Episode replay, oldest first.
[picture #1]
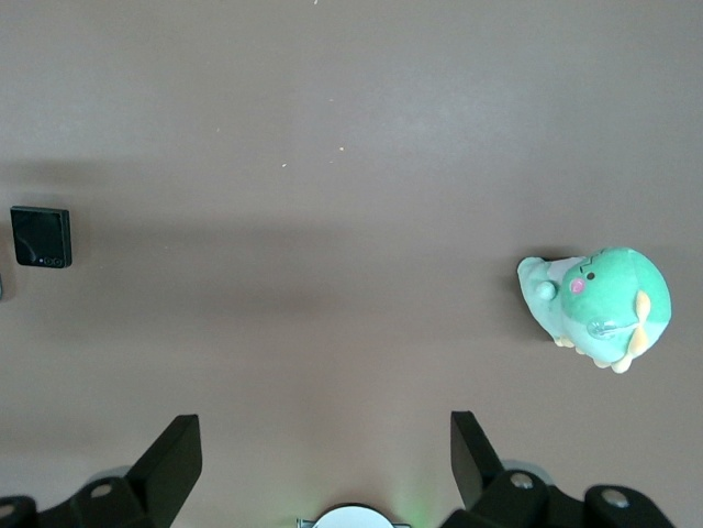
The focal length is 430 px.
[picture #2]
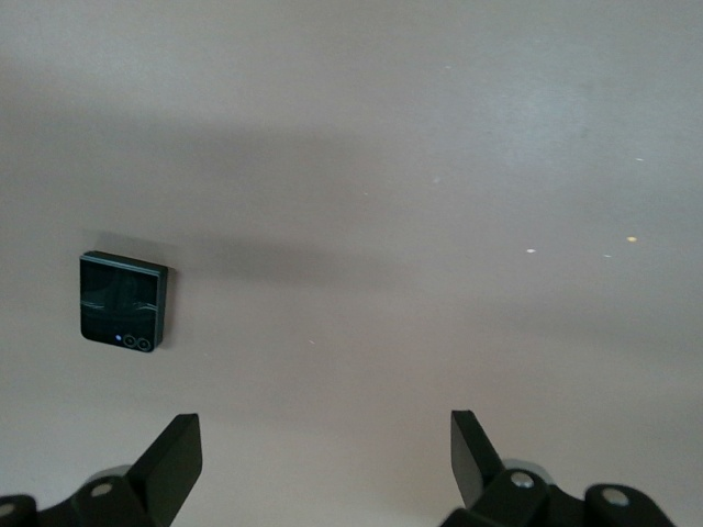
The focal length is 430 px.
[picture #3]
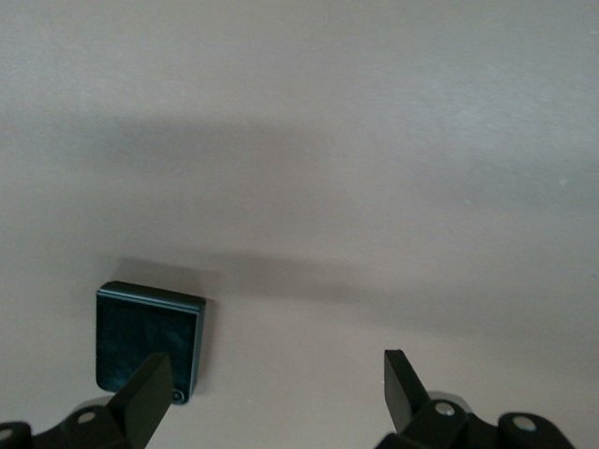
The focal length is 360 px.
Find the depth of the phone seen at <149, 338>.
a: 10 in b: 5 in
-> a
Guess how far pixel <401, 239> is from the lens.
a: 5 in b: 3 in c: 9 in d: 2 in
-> c
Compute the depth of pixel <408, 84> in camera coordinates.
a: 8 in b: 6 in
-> a
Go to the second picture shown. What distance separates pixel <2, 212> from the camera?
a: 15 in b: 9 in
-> a
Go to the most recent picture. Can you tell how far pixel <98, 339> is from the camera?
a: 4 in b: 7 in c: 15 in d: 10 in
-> d
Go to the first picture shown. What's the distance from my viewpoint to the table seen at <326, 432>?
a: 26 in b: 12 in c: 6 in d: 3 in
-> a
